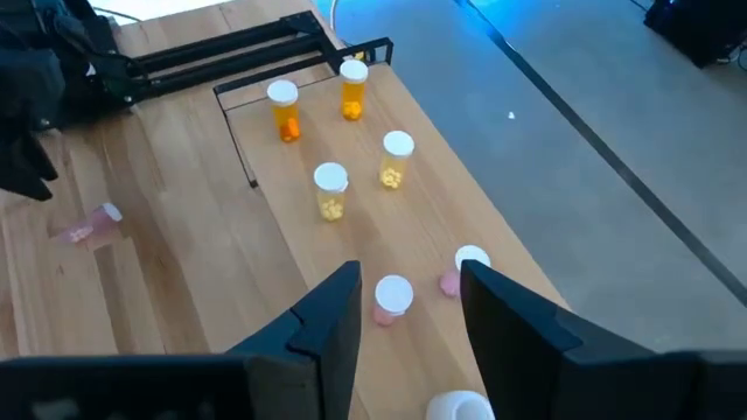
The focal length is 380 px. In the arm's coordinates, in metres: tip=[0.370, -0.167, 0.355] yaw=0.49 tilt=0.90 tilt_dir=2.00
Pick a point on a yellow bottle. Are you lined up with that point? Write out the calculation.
Yellow bottle: pixel (354, 69)
Going straight down, the gripper lands at: (372, 375)
Offset right in the picture ~ -0.028 m
Offset up in the picture ~ 0.261 m
Picture right, in the arm's axes = (cos(yaw), sin(yaw)) = (cos(0.49), sin(0.49)) = (0.882, 0.471)
Picture up, in the arm's axes = (-sin(yaw), cos(yaw)) = (-0.471, 0.882)
Move = offset right * picture right + offset up * picture up = -0.028 * (0.882, 0.471) + 0.261 * (-0.471, 0.882) = (-0.148, 0.217) m
Goal = tip + move = (0.370, -0.167) + (-0.148, 0.217) = (0.222, 0.050) m
Length of the move = sqrt((-0.148)**2 + 0.217**2) = 0.263 m
Lined up (within 0.02 m)? 0.263 >= 0.02, so no
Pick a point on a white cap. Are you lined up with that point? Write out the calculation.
White cap: pixel (281, 89)
Going straight down, the gripper lands at: (372, 375)
Offset right in the picture ~ -0.091 m
Offset up in the picture ~ 0.227 m
Picture right, in the arm's axes = (cos(yaw), sin(yaw)) = (cos(0.49), sin(0.49)) = (0.882, 0.471)
Picture up, in the arm's axes = (-sin(yaw), cos(yaw)) = (-0.471, 0.882)
Move = offset right * picture right + offset up * picture up = -0.091 * (0.882, 0.471) + 0.227 * (-0.471, 0.882) = (-0.187, 0.157) m
Goal = tip + move = (0.370, -0.167) + (-0.187, 0.157) = (0.183, -0.010) m
Length of the move = sqrt((-0.187)**2 + 0.157**2) = 0.244 m
Lined up (within 0.02 m)? 0.244 >= 0.02, so no
